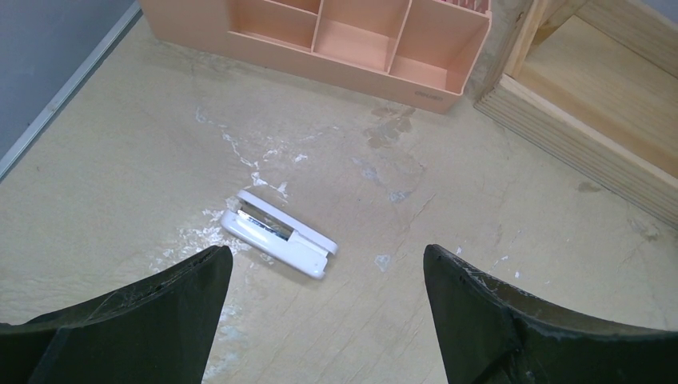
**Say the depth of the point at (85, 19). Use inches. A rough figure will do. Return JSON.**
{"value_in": 14}

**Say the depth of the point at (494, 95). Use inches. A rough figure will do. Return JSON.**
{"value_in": 15}

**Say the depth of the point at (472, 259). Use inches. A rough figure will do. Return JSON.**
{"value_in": 14}

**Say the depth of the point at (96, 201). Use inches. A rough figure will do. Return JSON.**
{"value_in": 12}

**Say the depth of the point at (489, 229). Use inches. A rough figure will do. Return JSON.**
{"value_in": 15}

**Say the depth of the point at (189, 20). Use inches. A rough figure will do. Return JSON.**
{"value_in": 13}

